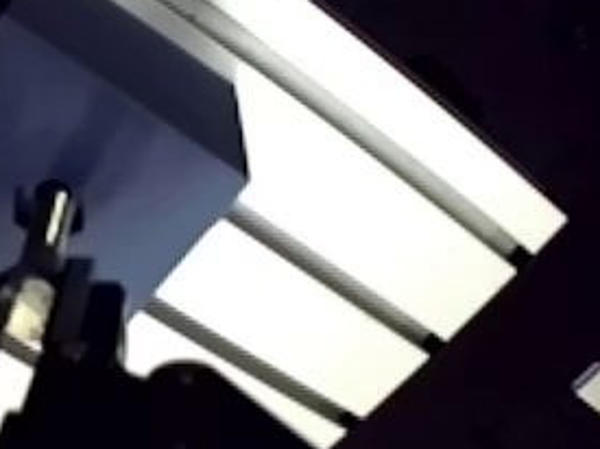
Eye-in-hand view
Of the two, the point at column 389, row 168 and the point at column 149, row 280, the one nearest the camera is the point at column 149, row 280.
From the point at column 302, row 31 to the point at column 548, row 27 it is 108 cm.
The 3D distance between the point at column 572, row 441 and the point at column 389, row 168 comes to 165 cm.
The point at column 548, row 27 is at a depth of 125 cm.
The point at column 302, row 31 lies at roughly 26 cm from the camera.
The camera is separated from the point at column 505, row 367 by 161 cm.
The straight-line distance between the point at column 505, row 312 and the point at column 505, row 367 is 14 cm.
